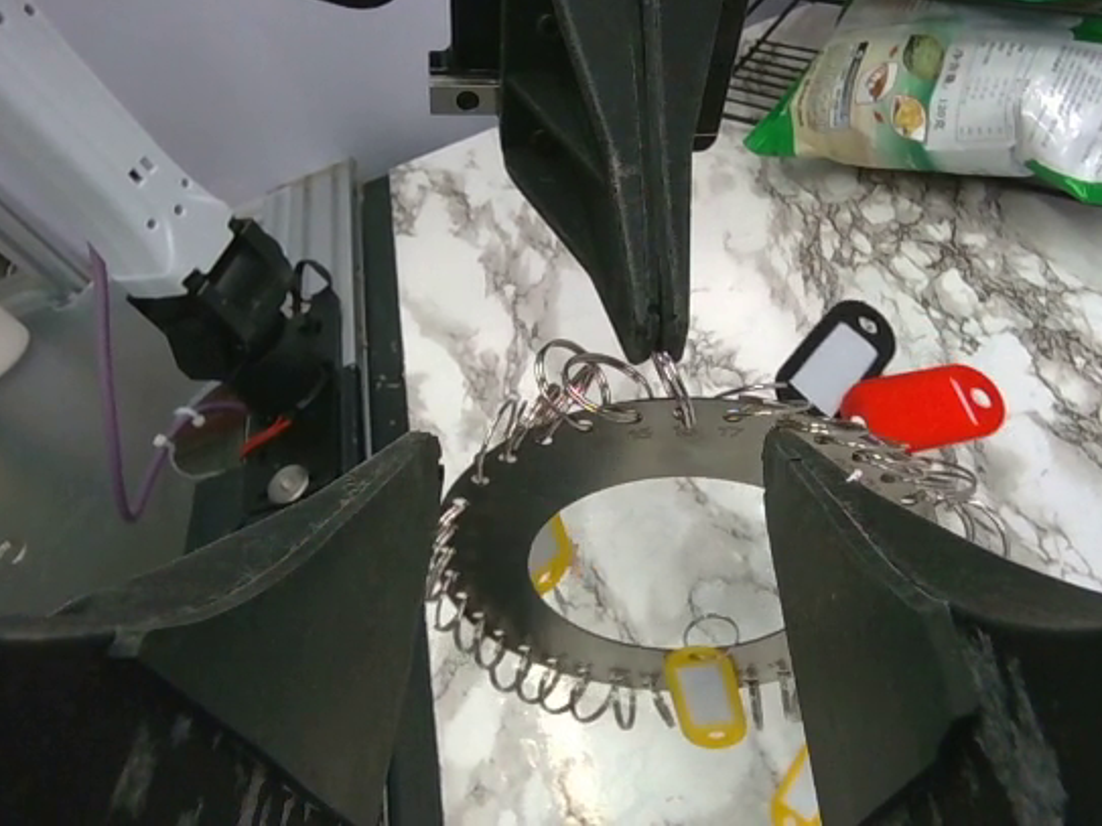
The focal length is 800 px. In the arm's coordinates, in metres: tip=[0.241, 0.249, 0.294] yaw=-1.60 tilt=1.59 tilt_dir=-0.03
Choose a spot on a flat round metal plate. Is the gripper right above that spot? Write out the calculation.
Flat round metal plate: pixel (747, 441)
Going straight down, the gripper lands at: (763, 791)
Gap right in the picture ~ 0.027 m
Gap up in the picture ~ 0.017 m
Picture right, in the arm's axes = (cos(yaw), sin(yaw)) = (cos(-1.60), sin(-1.60)) = (-0.029, -1.000)
Picture up, in the arm's axes = (-sin(yaw), cos(yaw)) = (1.000, -0.029)
Move = gap right * picture right + gap up * picture up = 0.027 * (-0.029, -1.000) + 0.017 * (1.000, -0.029) = (0.016, -0.027) m
Goal = tip + move = (0.241, 0.249) + (0.016, -0.027) = (0.257, 0.222) m
Distance to move = sqrt(0.016**2 + (-0.027)**2) = 0.031 m
Lined up (within 0.02 m)? 0.031 >= 0.02, so no
